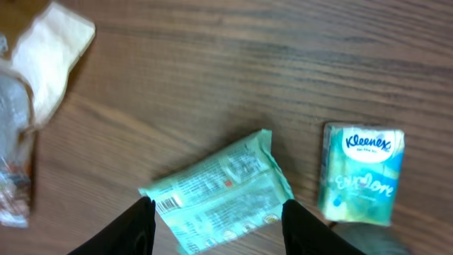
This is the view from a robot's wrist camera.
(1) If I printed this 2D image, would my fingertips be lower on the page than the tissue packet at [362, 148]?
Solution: Yes.
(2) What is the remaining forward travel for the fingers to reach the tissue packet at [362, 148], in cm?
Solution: About 7.3 cm.
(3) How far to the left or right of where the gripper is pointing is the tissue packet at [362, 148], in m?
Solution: 0.100 m to the right.
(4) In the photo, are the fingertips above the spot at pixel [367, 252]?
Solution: Yes.
